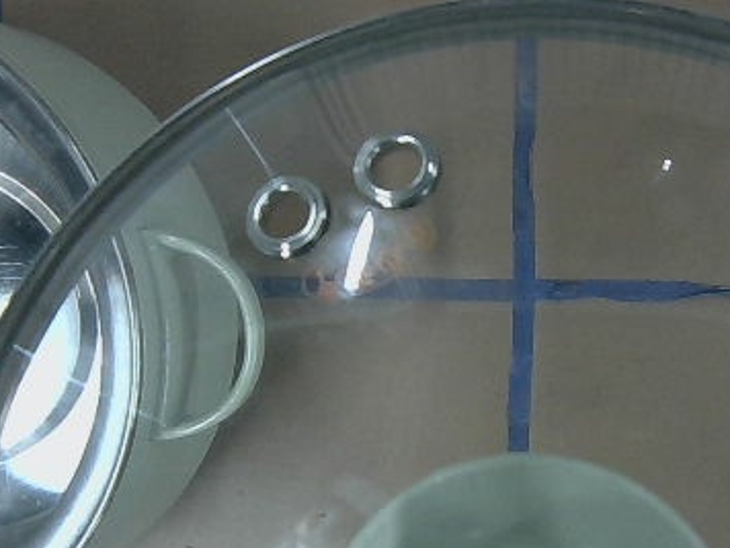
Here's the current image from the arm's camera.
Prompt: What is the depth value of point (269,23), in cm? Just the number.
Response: 44.1

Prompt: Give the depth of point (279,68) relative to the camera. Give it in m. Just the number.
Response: 0.194

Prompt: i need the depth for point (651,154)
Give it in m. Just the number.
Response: 0.409

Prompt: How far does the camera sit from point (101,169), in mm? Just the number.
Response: 327

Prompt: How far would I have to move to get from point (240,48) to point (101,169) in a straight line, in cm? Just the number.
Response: 13.7

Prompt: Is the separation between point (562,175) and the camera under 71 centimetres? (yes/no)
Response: yes

